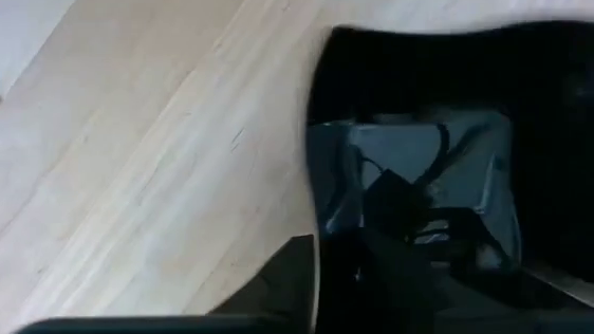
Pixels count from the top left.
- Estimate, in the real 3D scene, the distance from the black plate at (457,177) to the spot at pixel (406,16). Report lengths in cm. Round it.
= 6
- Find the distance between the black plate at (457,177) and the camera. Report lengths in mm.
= 113
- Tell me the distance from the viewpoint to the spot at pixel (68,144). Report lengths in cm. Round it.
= 12
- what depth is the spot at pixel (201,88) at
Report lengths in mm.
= 121
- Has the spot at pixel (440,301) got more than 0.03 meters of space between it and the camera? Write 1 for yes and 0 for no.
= 1
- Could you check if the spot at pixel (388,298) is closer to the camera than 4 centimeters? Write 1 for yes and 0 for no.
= 0
